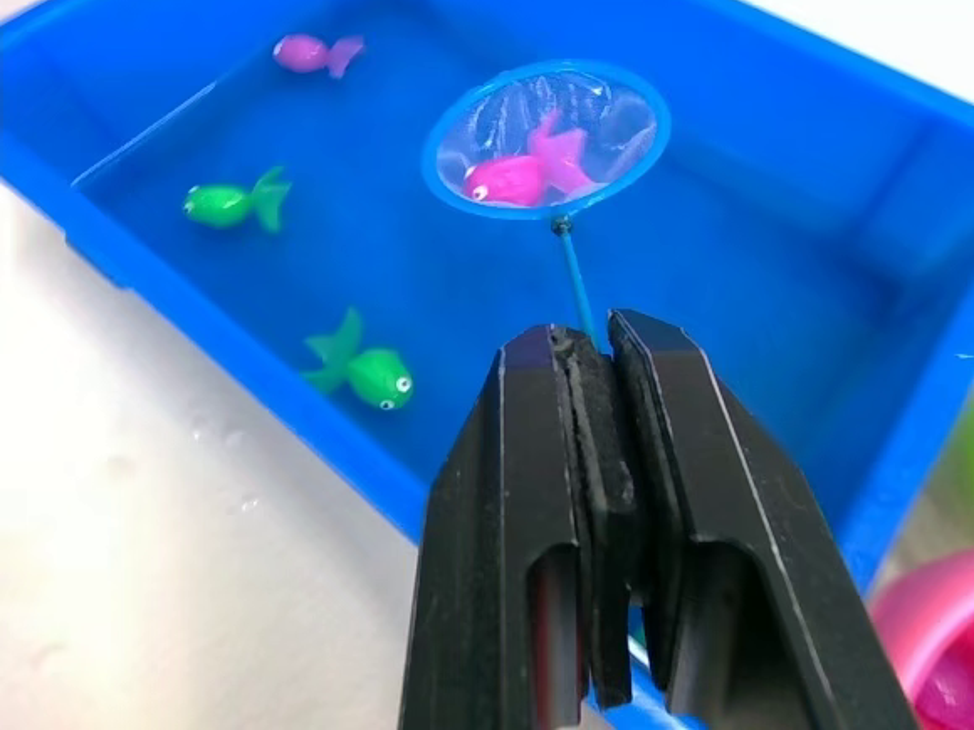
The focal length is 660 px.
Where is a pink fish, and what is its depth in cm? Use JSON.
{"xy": [524, 175], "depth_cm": 20.0}
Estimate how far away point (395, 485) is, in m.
0.151
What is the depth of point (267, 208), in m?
0.253
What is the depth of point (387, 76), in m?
0.293
